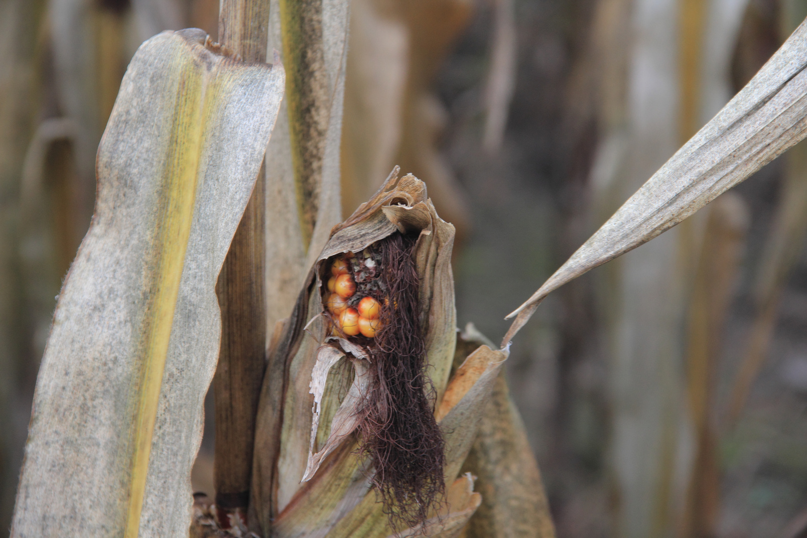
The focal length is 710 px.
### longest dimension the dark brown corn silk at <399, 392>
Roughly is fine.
~12 cm

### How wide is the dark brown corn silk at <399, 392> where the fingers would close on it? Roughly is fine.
~3 cm

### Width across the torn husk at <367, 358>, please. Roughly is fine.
~7 cm

